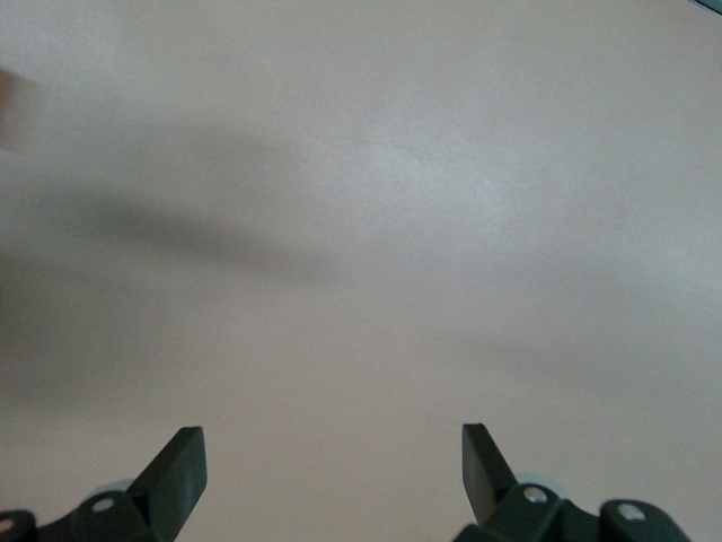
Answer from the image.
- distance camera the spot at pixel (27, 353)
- 402 millimetres
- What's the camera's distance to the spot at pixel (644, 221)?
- 454 millimetres
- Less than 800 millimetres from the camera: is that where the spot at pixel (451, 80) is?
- Yes
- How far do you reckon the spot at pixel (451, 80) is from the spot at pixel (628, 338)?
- 344 millimetres
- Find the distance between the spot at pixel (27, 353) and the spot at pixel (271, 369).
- 224 millimetres
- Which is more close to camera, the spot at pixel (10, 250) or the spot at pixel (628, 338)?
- The spot at pixel (10, 250)
